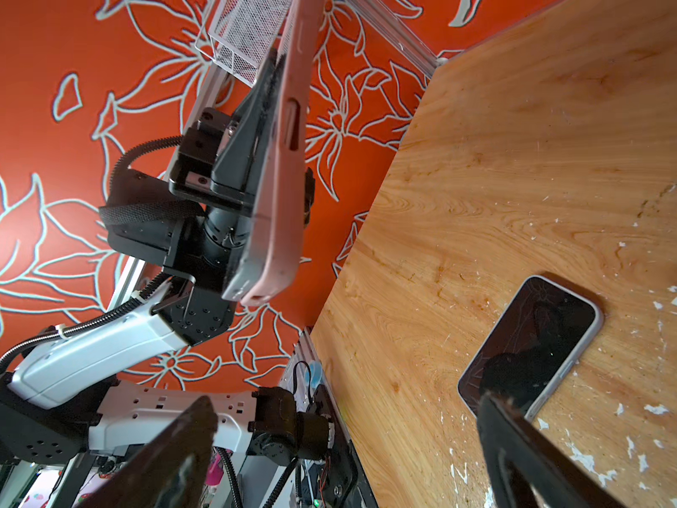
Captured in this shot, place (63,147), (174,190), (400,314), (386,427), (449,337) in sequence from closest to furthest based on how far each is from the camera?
1. (174,190)
2. (449,337)
3. (386,427)
4. (400,314)
5. (63,147)

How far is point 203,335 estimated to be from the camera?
0.961ft

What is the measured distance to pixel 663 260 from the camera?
21.6 cm

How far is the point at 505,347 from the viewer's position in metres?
0.291

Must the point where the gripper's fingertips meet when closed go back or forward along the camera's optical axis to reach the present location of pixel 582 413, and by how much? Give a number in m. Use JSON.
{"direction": "forward", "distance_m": 0.132}

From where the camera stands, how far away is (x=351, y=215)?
0.768 metres

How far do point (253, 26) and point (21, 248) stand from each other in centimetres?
59.3

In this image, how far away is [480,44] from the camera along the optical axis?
21.82 inches

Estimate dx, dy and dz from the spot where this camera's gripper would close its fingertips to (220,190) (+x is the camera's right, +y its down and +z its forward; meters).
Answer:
(-0.082, -0.089, 0.100)

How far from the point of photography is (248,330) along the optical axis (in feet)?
2.478

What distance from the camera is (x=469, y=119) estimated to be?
49.4cm

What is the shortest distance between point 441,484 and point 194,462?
32.1 centimetres

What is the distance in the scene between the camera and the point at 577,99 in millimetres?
328

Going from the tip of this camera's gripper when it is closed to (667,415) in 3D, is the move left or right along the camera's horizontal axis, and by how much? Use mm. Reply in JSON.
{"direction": "right", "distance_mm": 222}

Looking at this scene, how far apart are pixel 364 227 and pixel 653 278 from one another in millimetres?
530

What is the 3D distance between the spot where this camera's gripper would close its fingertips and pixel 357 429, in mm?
417

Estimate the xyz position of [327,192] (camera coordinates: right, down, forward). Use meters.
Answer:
(-0.027, -0.150, 0.734)

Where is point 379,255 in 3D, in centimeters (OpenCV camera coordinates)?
(8.6, 0.3, 59.2)

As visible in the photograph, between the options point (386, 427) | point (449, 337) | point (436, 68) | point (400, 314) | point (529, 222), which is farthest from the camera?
point (436, 68)

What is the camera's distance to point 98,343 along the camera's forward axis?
0.299 meters

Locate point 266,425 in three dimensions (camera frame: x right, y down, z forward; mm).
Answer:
(-104, 232, 423)

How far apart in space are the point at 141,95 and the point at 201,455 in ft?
2.267

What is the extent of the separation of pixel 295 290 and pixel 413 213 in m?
0.381

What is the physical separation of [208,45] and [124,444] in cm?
65.5

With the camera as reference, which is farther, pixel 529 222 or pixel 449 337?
pixel 449 337

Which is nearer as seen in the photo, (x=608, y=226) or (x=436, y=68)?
(x=608, y=226)
